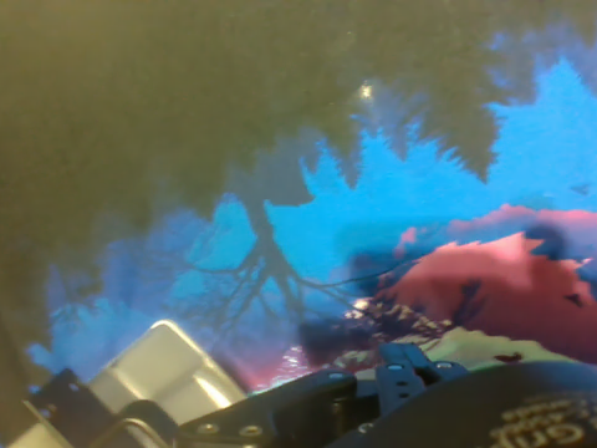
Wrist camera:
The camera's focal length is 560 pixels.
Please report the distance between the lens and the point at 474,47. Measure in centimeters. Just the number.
37.8

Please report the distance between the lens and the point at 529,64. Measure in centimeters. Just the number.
37.6

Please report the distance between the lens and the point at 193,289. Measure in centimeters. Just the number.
41.7

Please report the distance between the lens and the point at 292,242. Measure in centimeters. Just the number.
40.6

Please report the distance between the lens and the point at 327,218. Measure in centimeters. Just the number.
40.1

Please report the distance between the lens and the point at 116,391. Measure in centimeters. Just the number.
30.8

